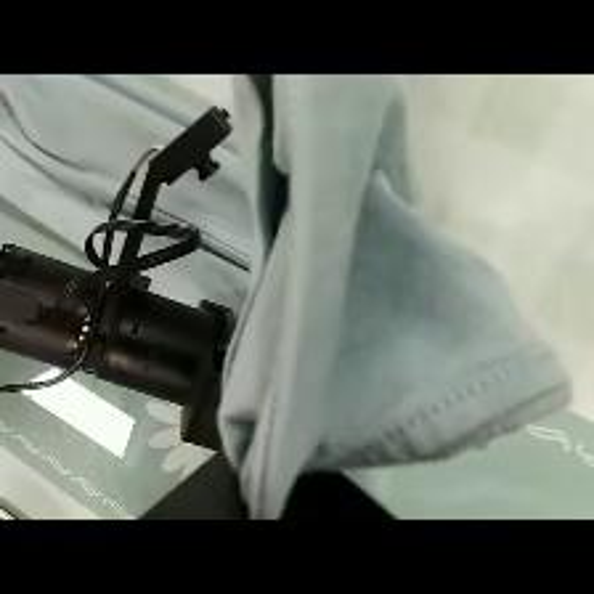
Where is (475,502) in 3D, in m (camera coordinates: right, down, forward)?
(0.139, 0.110, 0.389)

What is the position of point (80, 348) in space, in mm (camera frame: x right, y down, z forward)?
(-98, 10, 336)

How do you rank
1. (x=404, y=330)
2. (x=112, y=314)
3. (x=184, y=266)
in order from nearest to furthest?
(x=404, y=330), (x=112, y=314), (x=184, y=266)

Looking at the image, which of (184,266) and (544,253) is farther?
(184,266)

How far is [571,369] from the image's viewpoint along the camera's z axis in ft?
1.155

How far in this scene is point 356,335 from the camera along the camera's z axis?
143mm

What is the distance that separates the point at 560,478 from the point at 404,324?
0.282 meters

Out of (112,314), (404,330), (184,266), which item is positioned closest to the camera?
(404,330)

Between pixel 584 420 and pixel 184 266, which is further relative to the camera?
pixel 184 266

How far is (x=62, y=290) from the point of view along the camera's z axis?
33.4cm

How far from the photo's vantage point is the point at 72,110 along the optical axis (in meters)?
0.453

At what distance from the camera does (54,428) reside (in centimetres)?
51.9

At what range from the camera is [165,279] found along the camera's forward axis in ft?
1.463

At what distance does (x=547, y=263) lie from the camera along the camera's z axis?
13.63 inches

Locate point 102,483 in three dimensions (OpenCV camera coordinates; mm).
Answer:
(-130, 128, 508)

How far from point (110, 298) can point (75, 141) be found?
0.610 feet

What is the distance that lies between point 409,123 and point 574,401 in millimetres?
190

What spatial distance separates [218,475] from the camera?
0.153 meters

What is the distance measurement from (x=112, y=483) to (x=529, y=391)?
1.408 ft

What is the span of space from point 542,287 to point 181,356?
0.686ft

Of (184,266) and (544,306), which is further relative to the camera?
(184,266)

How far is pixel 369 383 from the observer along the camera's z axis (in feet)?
0.466
